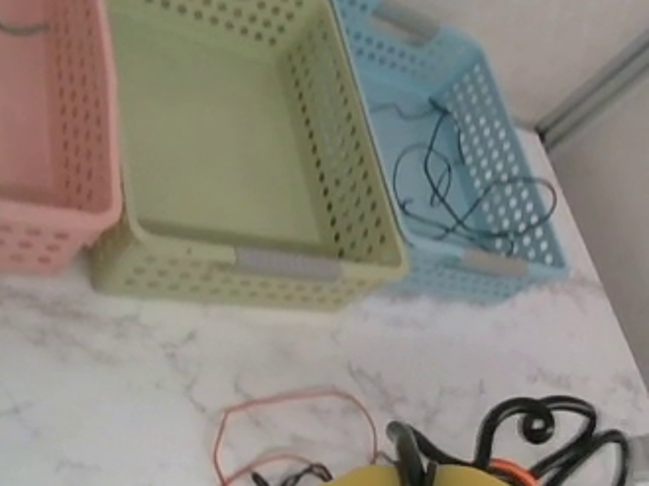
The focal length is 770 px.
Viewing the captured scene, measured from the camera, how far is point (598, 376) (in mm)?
775

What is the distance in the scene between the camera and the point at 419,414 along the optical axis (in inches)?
23.75

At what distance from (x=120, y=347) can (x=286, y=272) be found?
112mm

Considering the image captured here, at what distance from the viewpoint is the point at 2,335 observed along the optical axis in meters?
0.456

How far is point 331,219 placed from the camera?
63.4 cm

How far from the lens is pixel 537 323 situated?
76.2 centimetres

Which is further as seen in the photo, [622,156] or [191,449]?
[622,156]

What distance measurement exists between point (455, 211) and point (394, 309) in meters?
0.163

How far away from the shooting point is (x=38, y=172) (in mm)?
522

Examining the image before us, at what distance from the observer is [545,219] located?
0.711 m

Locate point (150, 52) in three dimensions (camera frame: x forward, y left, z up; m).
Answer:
(0.644, 0.138, 0.153)

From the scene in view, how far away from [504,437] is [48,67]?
45.8 cm

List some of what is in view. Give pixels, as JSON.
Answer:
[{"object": "black cable", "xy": [408, 465]}]

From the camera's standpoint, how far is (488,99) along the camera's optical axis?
80.0 cm

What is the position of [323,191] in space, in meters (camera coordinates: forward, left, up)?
(0.647, -0.001, 0.042)

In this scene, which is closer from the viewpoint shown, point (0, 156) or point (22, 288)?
point (22, 288)

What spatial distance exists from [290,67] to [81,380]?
36.0 centimetres

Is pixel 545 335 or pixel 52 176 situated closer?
pixel 52 176
